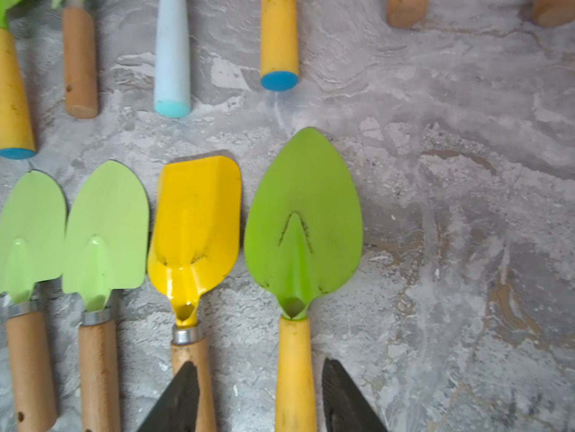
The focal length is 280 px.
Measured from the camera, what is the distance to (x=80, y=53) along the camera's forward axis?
0.21m

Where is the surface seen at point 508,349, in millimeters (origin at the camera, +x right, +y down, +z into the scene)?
(117, 67, 162)

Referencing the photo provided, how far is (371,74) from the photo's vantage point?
0.626ft

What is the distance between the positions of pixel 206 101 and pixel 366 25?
0.12m

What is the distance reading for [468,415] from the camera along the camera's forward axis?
0.532ft

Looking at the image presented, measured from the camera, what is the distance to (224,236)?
0.18 metres

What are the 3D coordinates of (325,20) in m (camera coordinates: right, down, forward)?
(0.025, -0.126, 0.200)

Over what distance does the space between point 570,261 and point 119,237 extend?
0.28 meters

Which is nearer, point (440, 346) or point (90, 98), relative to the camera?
point (440, 346)

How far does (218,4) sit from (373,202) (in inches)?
7.21

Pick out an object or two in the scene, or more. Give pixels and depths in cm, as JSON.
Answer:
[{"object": "green shovel", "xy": [305, 220], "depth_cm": 16.5}]

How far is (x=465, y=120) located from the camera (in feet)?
0.58

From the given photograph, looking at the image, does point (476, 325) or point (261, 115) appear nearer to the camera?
point (476, 325)

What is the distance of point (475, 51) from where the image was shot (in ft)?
0.60

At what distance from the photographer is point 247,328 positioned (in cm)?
18.9

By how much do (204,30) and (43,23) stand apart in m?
0.17

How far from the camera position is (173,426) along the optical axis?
71 mm

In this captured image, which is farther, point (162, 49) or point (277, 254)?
point (162, 49)
